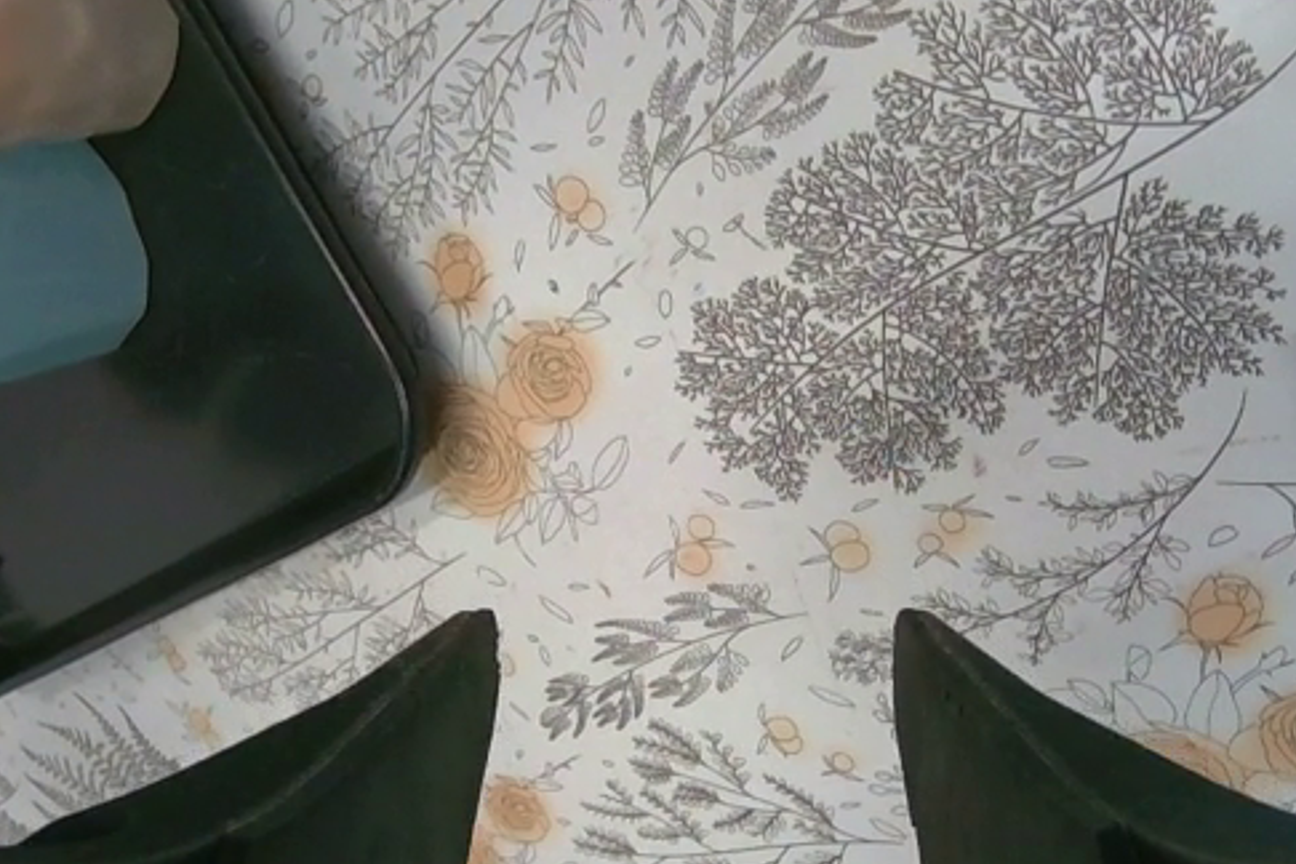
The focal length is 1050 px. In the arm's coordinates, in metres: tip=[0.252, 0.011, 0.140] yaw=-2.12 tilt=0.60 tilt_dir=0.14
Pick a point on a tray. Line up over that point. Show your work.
Tray: pixel (129, 481)
Spot straight below the gripper: (909, 372)
Gap right in the picture ≈ -0.289 m
Gap up in the picture ≈ -0.078 m
Picture right, in the arm's axes = (cos(yaw), sin(yaw)) = (cos(-2.12), sin(-2.12)) = (-0.522, -0.853)
Picture up, in the arm's axes = (-sin(yaw), cos(yaw)) = (0.853, -0.522)
Move = gap right * picture right + gap up * picture up = -0.289 * (-0.522, -0.853) + (-0.078) * (0.853, -0.522) = (0.084, 0.287) m
Goal = tip + move = (0.252, 0.011) + (0.084, 0.287) = (0.336, 0.298) m
Length of the move = sqrt(0.084^2 + 0.287^2) = 0.299 m
Lined up before moving (within 0.02 m)? 0.299 >= 0.02, so no
